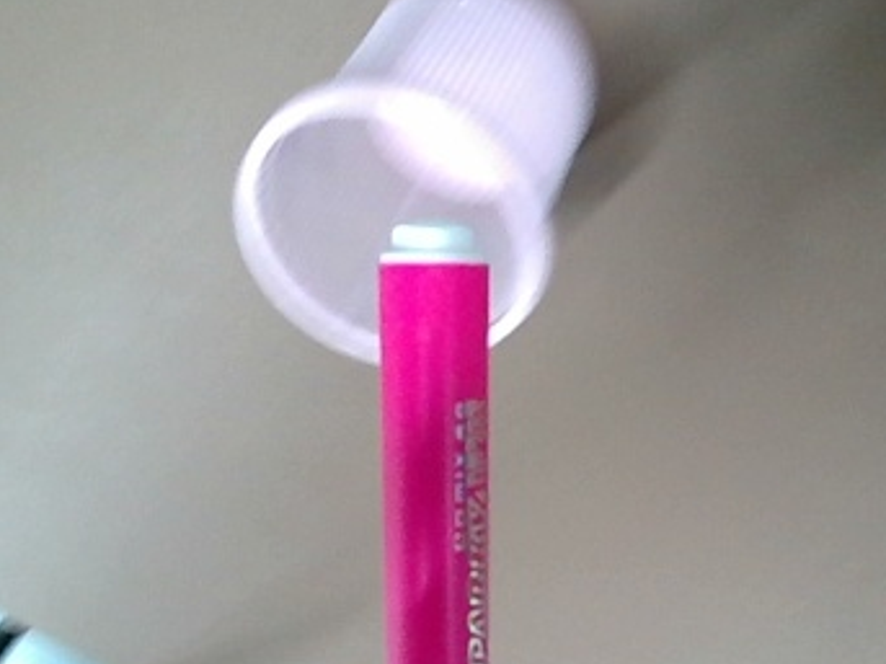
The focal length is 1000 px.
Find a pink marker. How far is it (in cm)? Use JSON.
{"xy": [435, 282], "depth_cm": 13.0}
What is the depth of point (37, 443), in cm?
54.6
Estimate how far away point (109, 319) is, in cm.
46.4
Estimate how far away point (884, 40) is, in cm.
30.6
